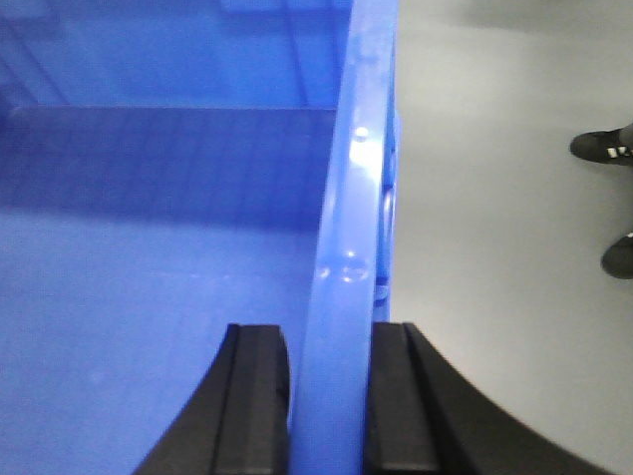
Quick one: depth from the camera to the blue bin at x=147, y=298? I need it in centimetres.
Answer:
29.5
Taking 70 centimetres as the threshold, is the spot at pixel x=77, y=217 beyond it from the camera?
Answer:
nope
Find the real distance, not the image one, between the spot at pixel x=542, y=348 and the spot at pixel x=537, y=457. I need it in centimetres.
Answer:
124.2
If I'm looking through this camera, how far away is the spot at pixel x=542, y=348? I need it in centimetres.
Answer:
118.1
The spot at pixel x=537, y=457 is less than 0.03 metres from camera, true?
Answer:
nope
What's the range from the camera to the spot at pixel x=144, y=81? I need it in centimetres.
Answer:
35.6
